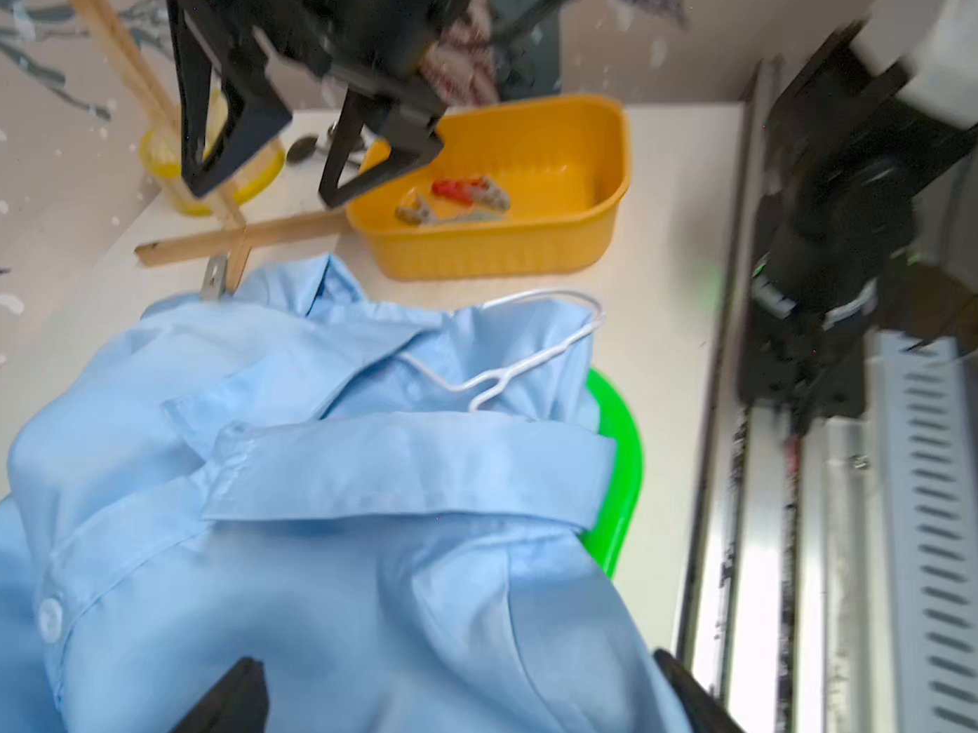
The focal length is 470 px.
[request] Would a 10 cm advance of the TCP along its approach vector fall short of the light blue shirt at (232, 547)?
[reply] no
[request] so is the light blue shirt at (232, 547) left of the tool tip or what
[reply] yes
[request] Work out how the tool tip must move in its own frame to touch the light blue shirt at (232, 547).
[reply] left by 7.4 cm, down by 2.8 cm, forward by 6.5 cm
